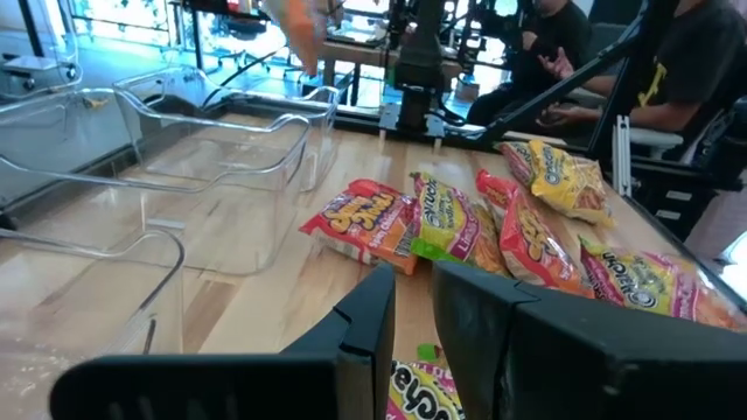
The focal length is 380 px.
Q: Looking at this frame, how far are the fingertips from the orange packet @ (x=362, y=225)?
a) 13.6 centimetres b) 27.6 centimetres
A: b) 27.6 centimetres
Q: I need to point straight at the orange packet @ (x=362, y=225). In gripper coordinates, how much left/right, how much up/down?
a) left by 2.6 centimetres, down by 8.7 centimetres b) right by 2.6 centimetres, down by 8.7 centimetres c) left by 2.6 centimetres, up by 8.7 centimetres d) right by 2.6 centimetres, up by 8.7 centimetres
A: a) left by 2.6 centimetres, down by 8.7 centimetres
